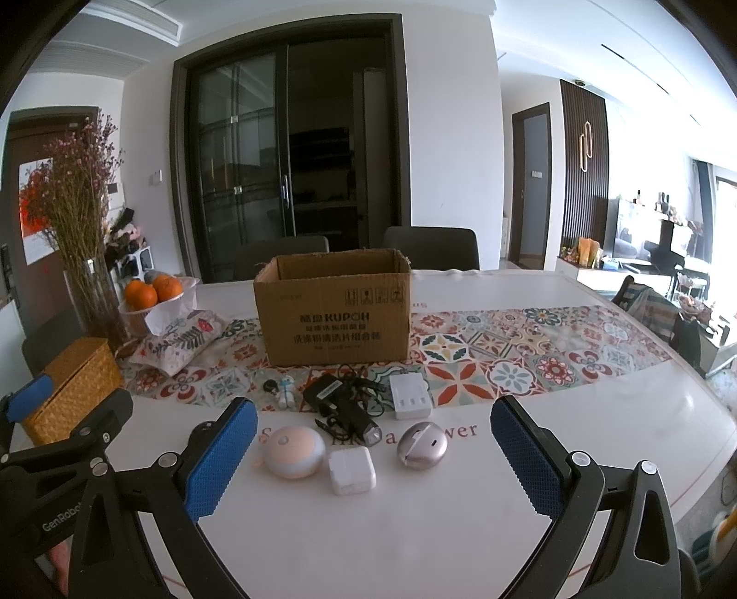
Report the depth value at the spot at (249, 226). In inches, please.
67.2 in
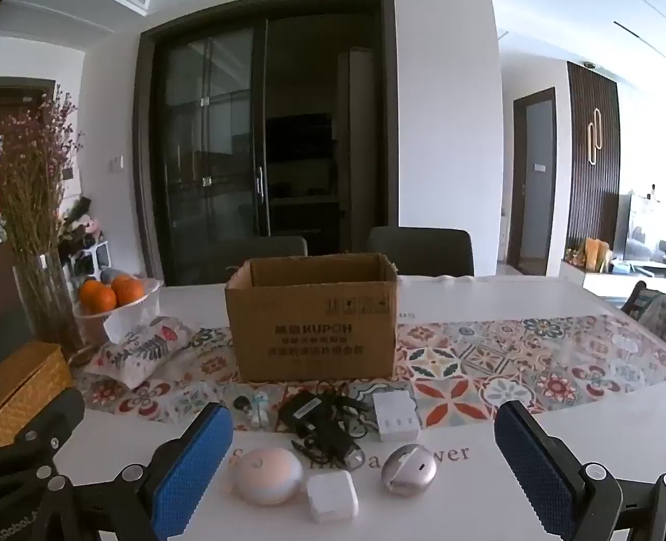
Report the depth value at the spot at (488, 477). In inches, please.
9.9 in
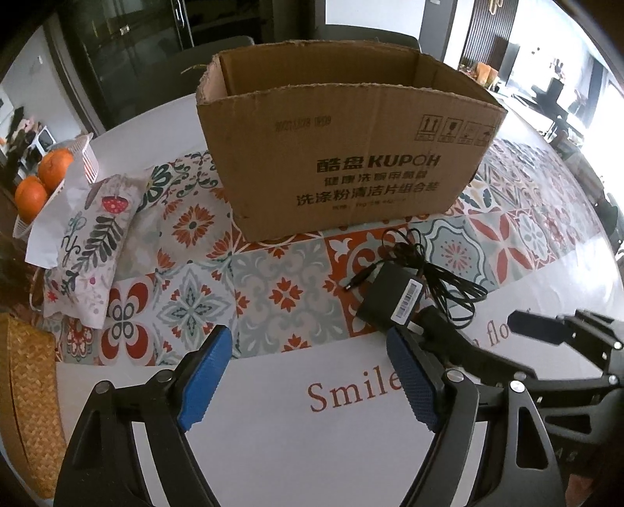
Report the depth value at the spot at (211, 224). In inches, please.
9.7 in
